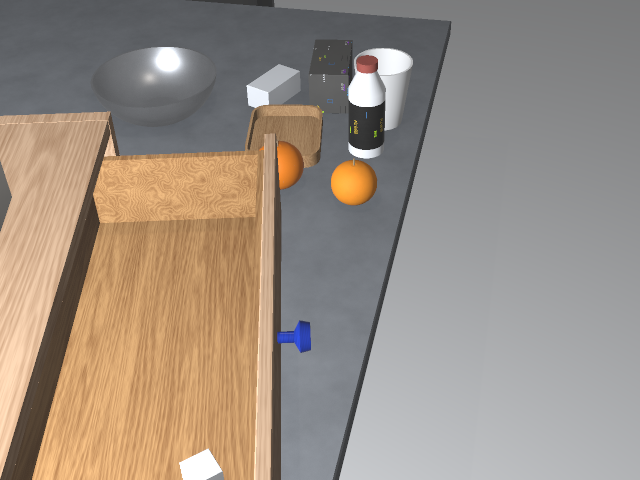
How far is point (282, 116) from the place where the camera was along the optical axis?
134.6 centimetres

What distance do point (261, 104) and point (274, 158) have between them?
546 millimetres

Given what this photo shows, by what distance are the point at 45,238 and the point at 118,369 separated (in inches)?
5.35

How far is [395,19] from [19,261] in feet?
3.574

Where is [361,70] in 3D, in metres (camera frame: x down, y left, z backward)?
(-0.237, -0.058, -1.178)

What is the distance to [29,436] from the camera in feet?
2.202

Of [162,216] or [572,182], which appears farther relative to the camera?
[572,182]

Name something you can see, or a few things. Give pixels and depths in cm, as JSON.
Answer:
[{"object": "bottle", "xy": [366, 110], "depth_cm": 120.2}, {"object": "box", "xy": [274, 87], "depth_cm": 134.7}]

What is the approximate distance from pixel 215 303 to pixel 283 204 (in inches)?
14.65

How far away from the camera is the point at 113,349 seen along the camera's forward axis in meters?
0.779

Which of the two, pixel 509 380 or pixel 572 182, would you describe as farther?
pixel 572 182

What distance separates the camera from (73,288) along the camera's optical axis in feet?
2.661

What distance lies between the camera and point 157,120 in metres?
1.282

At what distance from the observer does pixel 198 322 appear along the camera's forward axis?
80.3cm

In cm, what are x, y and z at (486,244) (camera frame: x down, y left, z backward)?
(1.1, -41.5, -210.0)

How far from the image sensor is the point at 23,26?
1.627 metres

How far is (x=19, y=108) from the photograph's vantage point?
4.562 ft
